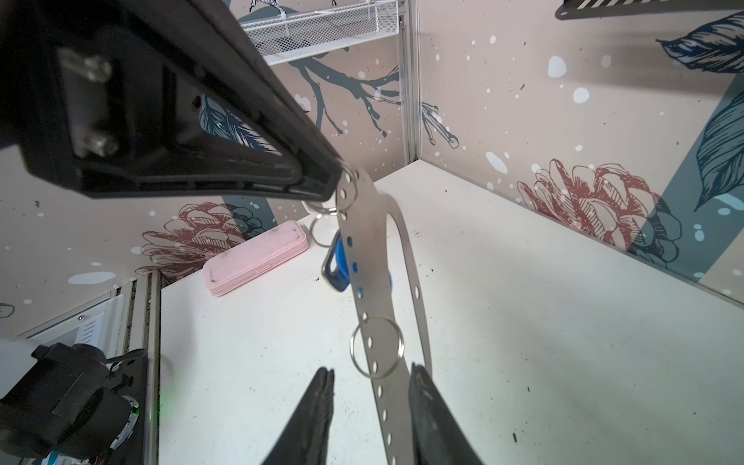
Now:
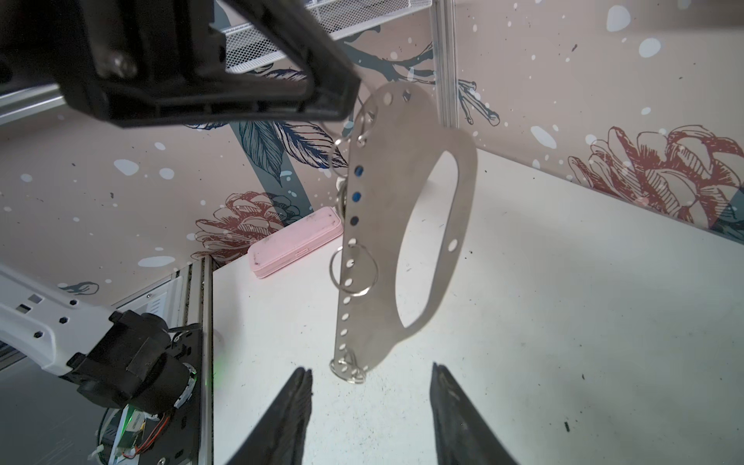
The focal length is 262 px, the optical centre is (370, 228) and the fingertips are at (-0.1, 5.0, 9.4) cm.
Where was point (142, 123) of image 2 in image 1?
[117, 195]
